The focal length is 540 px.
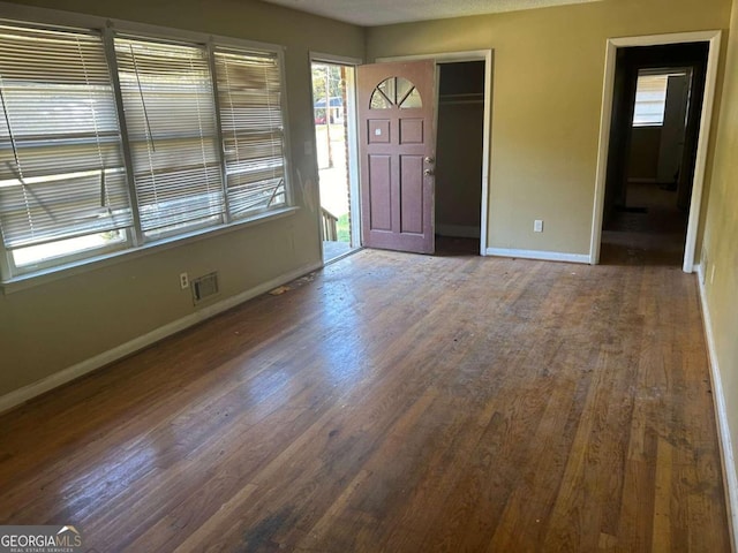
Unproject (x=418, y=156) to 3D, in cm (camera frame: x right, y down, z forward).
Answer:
(50, -124, 558)

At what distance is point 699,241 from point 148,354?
4.62 metres

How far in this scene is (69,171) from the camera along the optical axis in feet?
10.1

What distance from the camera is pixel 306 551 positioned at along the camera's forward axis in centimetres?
188

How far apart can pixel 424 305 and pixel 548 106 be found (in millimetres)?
2369

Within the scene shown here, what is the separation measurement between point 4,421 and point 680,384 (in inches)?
140

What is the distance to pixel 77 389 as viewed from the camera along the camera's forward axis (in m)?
3.07

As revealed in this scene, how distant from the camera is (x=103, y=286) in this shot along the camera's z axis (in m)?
3.32

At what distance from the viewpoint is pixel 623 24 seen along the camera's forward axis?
184 inches

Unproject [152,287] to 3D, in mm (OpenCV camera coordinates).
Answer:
(-1459, 74, 3664)

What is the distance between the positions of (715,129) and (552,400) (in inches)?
126

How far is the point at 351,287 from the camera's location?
4797 mm

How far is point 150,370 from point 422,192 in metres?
3.35

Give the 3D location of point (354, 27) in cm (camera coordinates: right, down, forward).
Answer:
(-15, -256, 557)

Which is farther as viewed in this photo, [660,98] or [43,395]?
[660,98]

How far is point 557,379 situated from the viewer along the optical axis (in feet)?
9.93

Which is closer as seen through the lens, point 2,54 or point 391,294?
point 2,54

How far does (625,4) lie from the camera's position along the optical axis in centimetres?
463

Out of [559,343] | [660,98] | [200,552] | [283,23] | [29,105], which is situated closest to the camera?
[200,552]

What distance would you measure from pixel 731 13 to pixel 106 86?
4.63 m

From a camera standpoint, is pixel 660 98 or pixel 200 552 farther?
pixel 660 98

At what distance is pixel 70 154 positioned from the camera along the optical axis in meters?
3.06

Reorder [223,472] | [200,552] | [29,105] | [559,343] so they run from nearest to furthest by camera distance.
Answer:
[200,552]
[223,472]
[29,105]
[559,343]
